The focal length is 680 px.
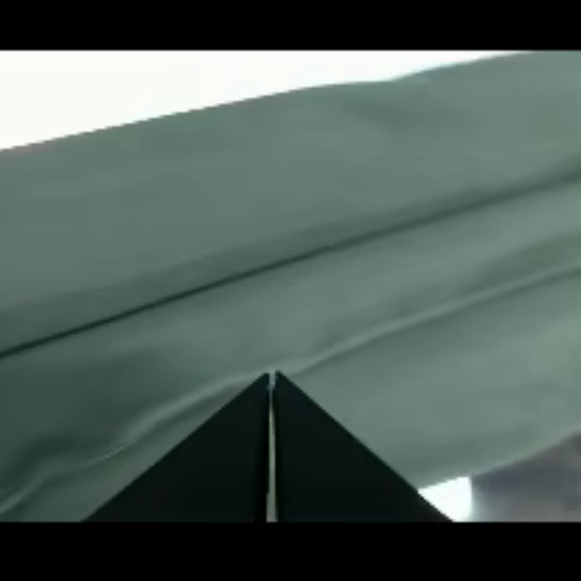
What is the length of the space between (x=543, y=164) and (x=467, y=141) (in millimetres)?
35

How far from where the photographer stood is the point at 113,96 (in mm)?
205

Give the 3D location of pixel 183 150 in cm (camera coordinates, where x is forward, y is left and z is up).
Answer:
(21.5, 3.4, 4.5)

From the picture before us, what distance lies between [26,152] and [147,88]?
4.2 cm

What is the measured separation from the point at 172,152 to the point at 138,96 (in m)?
0.020

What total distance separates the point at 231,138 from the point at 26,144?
0.207 feet

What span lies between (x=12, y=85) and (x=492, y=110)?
0.536ft

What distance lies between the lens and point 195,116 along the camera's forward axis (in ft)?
0.701

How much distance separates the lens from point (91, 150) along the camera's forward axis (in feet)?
0.677

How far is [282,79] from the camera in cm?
22.0

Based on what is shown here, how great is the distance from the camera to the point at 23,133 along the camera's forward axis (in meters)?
0.200

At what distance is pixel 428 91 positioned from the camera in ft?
0.779

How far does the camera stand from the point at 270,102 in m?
0.221

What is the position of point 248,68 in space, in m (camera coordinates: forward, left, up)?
(0.216, 0.013, 0.071)

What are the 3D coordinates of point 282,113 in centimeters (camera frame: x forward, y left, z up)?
(22.3, 0.3, 5.8)

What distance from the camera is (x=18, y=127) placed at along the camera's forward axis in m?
0.199

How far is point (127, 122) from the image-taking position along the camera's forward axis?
20.8cm
